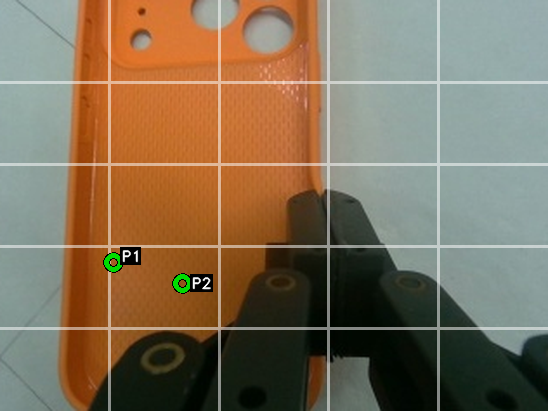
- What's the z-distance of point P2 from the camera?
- 3.9 inches
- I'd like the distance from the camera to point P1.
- 4.4 inches
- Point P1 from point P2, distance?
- 1.1 inches
